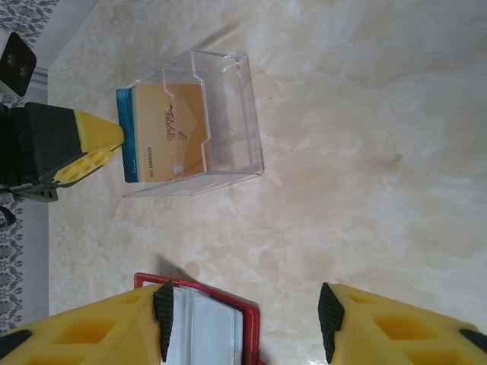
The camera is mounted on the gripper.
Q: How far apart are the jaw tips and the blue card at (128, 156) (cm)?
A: 19.6 centimeters
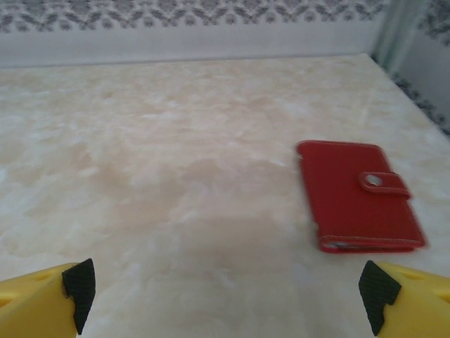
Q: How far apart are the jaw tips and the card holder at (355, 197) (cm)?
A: 16.3 centimeters
